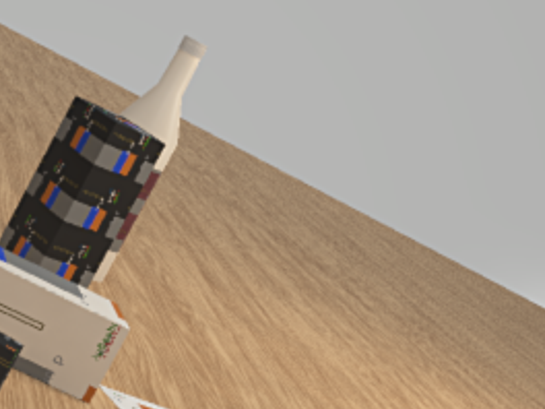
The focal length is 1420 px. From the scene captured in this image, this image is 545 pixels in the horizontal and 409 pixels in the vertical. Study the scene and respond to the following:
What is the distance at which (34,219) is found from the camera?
134.4 centimetres

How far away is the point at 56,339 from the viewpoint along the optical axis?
3.745ft

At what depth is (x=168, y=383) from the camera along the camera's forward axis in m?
1.381

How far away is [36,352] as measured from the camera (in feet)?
3.738
